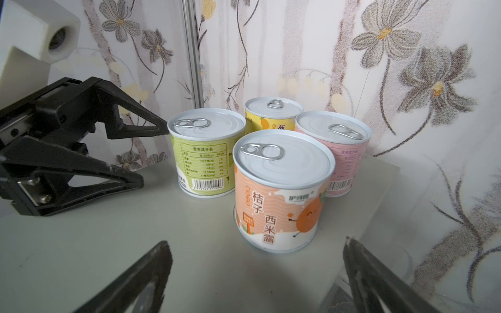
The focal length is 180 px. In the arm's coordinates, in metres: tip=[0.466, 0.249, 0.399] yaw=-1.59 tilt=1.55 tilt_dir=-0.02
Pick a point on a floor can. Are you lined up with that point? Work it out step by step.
Floor can: at (338, 131)
Going straight down, the gripper lands at: (252, 292)
Offset right in the picture ≈ 0.082 m
Offset up in the picture ≈ 0.104 m
Picture right, in the arm's axes = (cos(yaw), sin(yaw)) = (cos(-1.59), sin(-1.59)) = (-0.019, -1.000)
Picture up, in the arm's axes = (-sin(yaw), cos(yaw)) = (1.000, -0.019)
Move = offset right × picture right + offset up × picture up = 0.082 × (-0.019, -1.000) + 0.104 × (1.000, -0.019) = (0.102, -0.084) m
Goal = tip + move = (0.466, 0.249) + (0.102, -0.084) = (0.568, 0.165) m
Length of the move = √(0.102² + (-0.084)²) = 0.132 m
Lined up (within 0.02 m)? 0.132 ≥ 0.02, so no
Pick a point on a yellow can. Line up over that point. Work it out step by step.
Yellow can: at (270, 113)
Going straight down, the gripper lands at: (252, 292)
Offset right in the picture ≈ 0.018 m
Offset up in the picture ≈ 0.148 m
Picture right, in the arm's axes = (cos(yaw), sin(yaw)) = (cos(-1.59), sin(-1.59)) = (-0.019, -1.000)
Picture up, in the arm's axes = (-sin(yaw), cos(yaw)) = (1.000, -0.019)
Move = offset right × picture right + offset up × picture up = 0.018 × (-0.019, -1.000) + 0.148 × (1.000, -0.019) = (0.148, -0.021) m
Goal = tip + move = (0.466, 0.249) + (0.148, -0.021) = (0.614, 0.228) m
Length of the move = √(0.148² + (-0.021)²) = 0.149 m
Already lined up (within 0.02 m)? 0.149 ≥ 0.02, so no
